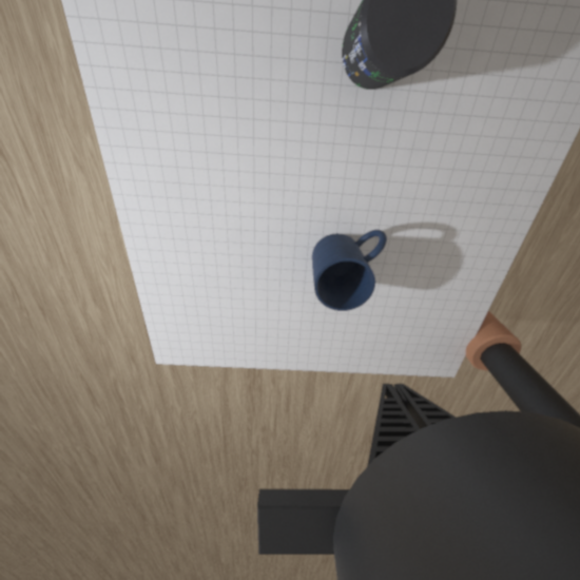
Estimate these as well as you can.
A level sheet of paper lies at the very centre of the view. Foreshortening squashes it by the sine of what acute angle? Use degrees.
59
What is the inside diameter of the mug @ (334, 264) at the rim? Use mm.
71
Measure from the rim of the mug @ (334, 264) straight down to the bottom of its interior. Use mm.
91
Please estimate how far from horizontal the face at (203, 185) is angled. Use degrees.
0
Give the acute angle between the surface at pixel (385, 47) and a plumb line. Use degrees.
90
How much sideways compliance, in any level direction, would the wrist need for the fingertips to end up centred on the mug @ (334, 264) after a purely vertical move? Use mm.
57
